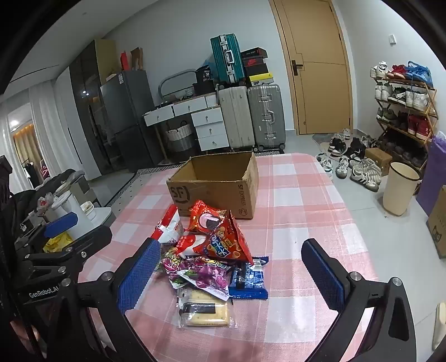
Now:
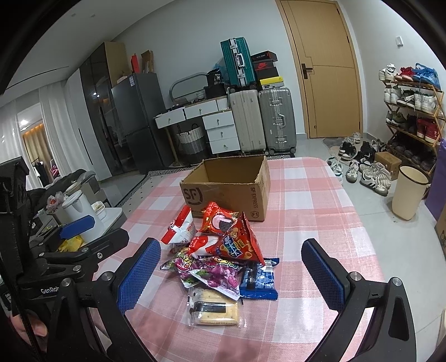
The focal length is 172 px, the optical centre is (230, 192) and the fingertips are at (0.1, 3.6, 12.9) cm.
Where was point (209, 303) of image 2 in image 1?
[198, 303]
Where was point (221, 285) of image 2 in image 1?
[210, 285]
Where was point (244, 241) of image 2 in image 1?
[231, 240]
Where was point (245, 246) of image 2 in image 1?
[232, 245]
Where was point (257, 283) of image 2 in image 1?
[247, 283]
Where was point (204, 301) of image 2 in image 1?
[193, 302]
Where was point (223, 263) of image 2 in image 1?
[211, 263]
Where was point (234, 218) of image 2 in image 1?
[222, 216]
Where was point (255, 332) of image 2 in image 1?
[246, 333]
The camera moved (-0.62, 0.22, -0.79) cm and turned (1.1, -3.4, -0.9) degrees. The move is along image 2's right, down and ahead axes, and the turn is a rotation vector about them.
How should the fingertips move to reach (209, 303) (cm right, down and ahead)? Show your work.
Match in image 1: (198, 303)
Lens distortion: too large to triangulate
Depth by eye ≈ 25.3 cm
Right of the camera ≈ -3.7 cm
Down from the camera ≈ 19.3 cm
Offset = (right, down, depth) - fingertips = (-3.7, 19.3, 25.3) - (0.1, 3.6, 12.9) = (-3.8, 15.7, 12.4) cm
Between the fingers? no
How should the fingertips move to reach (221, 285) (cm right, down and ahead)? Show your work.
Match in image 1: (210, 285)
Lens distortion: too large to triangulate
Depth by eye ≈ 27.0 cm
Right of the camera ≈ -1.6 cm
Down from the camera ≈ 16.2 cm
Offset = (right, down, depth) - fingertips = (-1.6, 16.2, 27.0) - (0.1, 3.6, 12.9) = (-1.7, 12.6, 14.1) cm
Between the fingers? no
